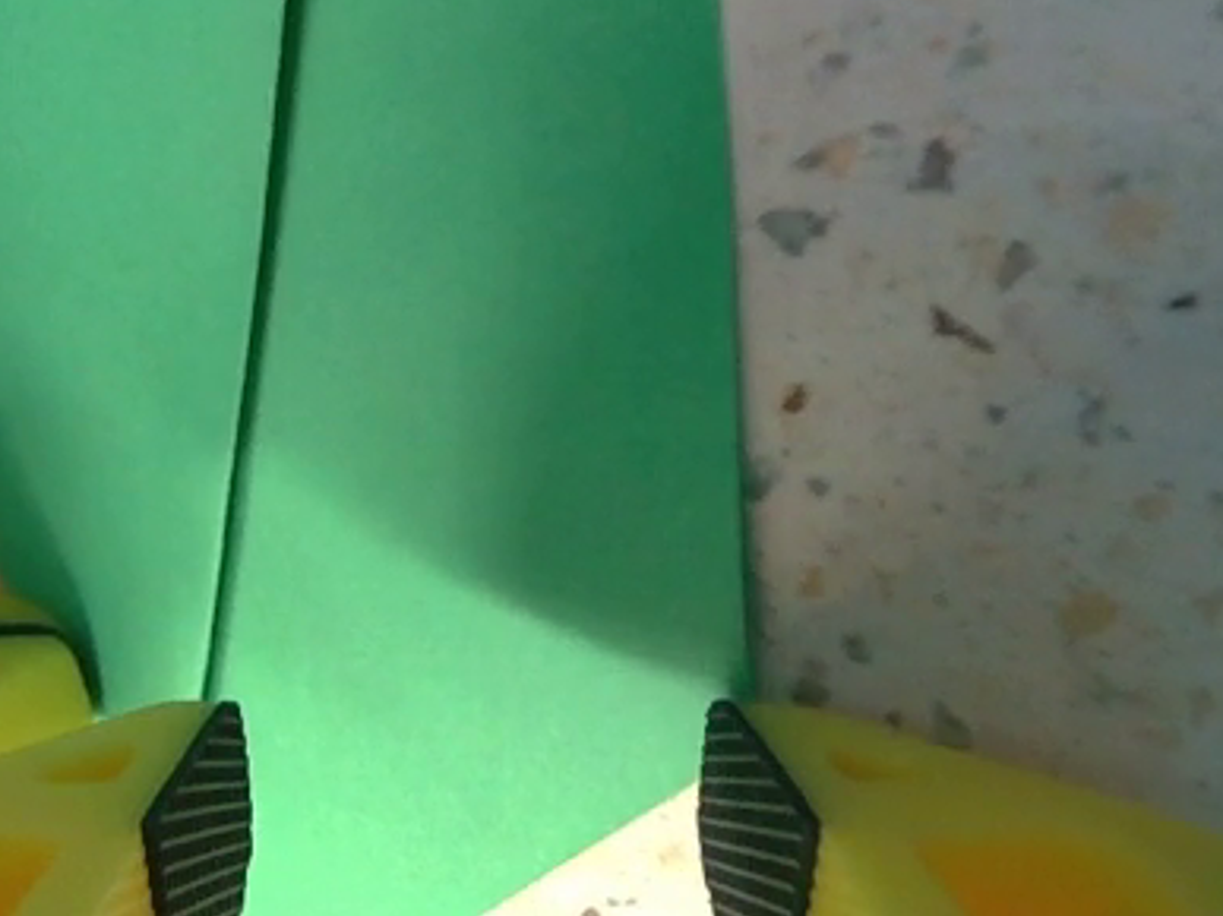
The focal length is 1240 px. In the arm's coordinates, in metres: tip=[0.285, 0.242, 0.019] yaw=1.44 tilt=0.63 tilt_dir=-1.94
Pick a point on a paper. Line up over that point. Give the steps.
Paper: at (475, 630)
Spot straight below the gripper: (564, 677)
Error right in the image ≈ -0.008 m
Error up in the image ≈ 0.002 m
Image right, in the arm's axes = (cos(yaw), sin(yaw)) = (cos(1.44), sin(1.44)) = (0.130, 0.991)
Image up, in the arm's axes = (-sin(yaw), cos(yaw)) = (-0.991, 0.130)
Move = error right × image right + error up × image up = -0.008 × (0.130, 0.991) + 0.002 × (-0.991, 0.130) = (-0.003, -0.008) m
Goal = tip + move = (0.285, 0.242) + (-0.003, -0.008) = (0.282, 0.234) m
Distance to move = √((-0.003)² + (-0.008)²) = 0.009 m
Lined up to begin with (within 0.02 m)? 0.009 < 0.02, so yes
